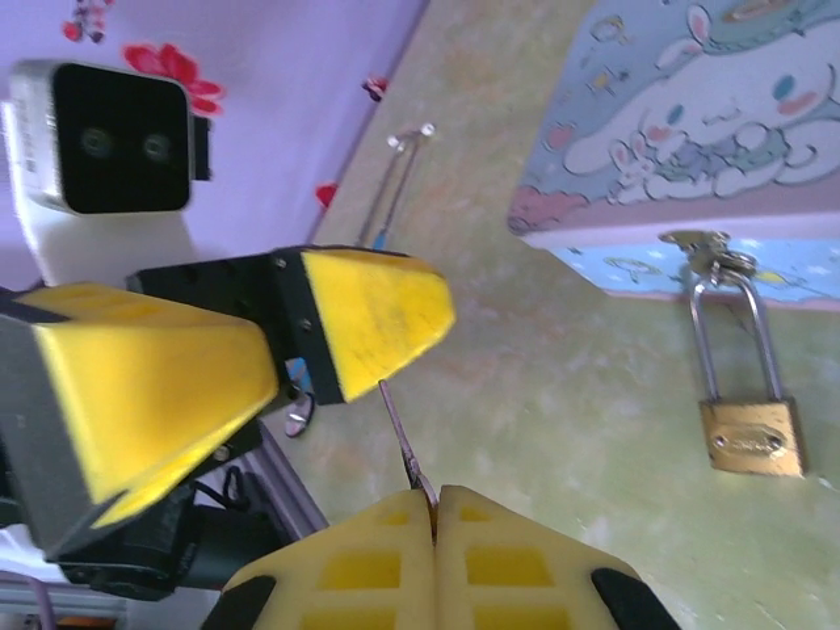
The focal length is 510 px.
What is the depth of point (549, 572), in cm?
6.5
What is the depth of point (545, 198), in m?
0.222
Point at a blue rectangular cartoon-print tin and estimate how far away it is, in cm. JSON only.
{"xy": [692, 118], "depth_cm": 17.7}
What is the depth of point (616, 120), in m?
0.206
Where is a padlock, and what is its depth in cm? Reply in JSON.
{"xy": [754, 439], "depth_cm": 17.6}
